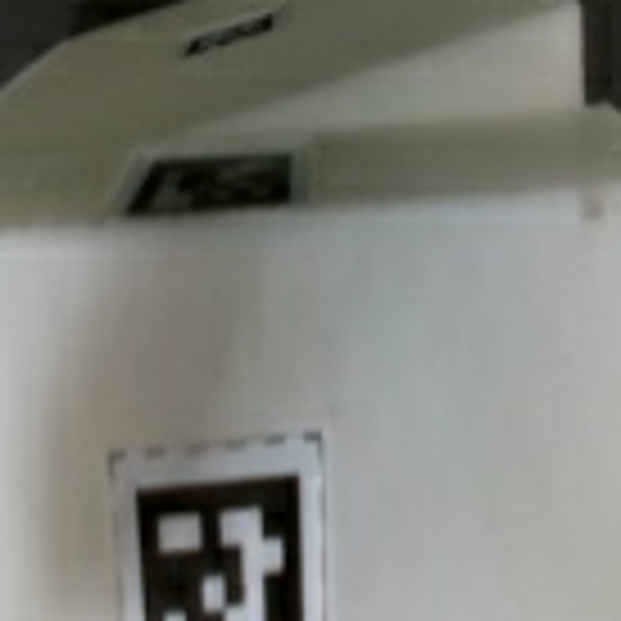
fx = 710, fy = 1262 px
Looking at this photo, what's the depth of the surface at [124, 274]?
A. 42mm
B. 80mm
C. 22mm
B.

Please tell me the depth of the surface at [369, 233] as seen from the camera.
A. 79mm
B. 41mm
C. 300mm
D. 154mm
A.

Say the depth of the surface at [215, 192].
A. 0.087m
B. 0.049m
A.

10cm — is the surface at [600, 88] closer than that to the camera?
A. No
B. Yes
A.

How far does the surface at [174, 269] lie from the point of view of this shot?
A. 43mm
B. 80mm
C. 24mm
B.

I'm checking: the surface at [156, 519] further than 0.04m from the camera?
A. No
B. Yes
B.

